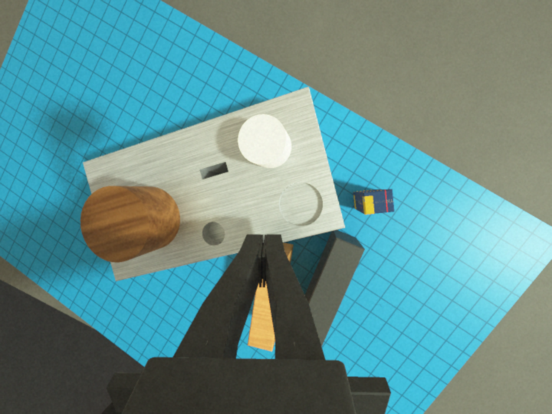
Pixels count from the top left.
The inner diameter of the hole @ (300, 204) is 3.4 centimeters.
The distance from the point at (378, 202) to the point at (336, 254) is 5.3 centimeters.
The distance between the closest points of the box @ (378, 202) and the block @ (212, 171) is 1.7 centimeters.
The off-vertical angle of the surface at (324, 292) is 90 deg.
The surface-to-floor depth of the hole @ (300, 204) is 0.4 centimeters.
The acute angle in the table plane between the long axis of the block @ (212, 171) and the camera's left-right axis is 15 deg.
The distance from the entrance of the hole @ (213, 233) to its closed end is 1.4 centimeters.
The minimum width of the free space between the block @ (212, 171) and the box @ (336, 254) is 0.8 centimeters.
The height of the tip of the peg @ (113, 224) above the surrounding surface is 4.1 centimeters.
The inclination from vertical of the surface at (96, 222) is 90 deg.
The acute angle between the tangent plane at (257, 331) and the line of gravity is 90 deg.
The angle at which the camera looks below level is 80 deg.
